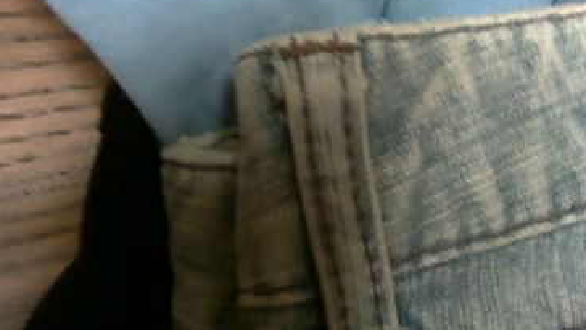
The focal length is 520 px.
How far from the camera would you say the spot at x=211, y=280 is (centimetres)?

Roughly 9 cm from the viewpoint.

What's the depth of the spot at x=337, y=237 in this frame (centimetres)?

I'd estimate 9 cm.

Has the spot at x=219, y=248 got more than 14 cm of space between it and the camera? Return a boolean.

False

